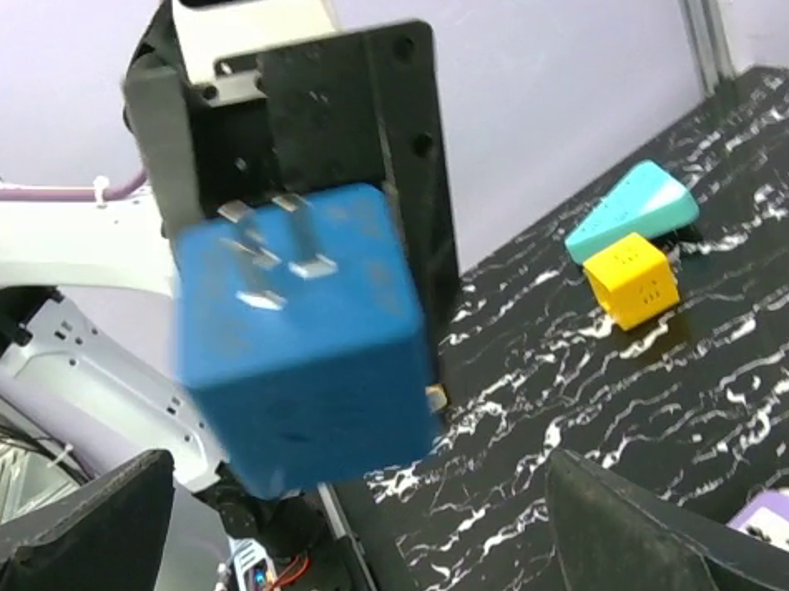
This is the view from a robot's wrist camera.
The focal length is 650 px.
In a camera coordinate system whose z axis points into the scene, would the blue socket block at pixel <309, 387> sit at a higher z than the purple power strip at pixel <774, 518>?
no
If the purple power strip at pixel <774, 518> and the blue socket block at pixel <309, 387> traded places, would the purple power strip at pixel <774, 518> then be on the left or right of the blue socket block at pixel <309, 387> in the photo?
left
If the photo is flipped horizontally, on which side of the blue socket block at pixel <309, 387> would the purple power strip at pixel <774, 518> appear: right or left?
left
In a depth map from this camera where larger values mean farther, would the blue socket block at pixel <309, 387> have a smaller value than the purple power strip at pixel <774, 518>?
yes
